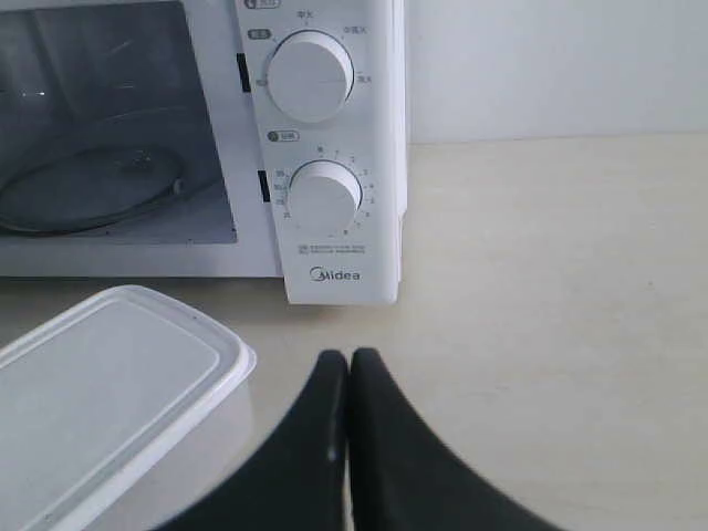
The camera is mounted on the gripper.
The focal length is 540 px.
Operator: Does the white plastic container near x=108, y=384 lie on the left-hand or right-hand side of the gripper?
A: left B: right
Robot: A
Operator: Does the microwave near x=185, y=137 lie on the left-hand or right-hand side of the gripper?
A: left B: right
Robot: A
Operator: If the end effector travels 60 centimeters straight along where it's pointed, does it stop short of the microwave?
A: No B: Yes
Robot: A
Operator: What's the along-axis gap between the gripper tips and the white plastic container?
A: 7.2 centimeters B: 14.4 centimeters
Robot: B
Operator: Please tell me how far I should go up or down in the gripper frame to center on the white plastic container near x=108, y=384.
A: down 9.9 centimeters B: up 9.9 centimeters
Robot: A
